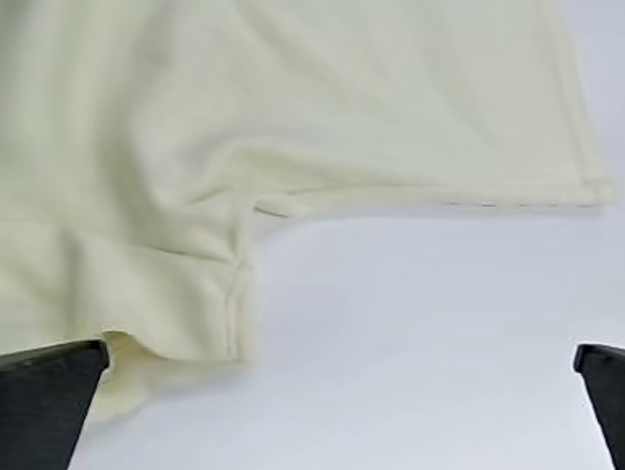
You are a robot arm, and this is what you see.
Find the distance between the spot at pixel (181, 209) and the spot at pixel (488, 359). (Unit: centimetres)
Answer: Approximately 14.6 cm.
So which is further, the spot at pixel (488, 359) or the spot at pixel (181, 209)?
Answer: The spot at pixel (488, 359) lies farther out.
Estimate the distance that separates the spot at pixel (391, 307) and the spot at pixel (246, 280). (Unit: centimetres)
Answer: That's roughly 6.3 cm.
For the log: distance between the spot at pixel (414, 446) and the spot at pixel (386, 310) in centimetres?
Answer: Straight line: 5.7 cm.
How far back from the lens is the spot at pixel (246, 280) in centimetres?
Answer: It's 18.4 cm away.
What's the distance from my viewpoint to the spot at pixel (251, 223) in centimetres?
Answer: I'd say 19.5 cm.
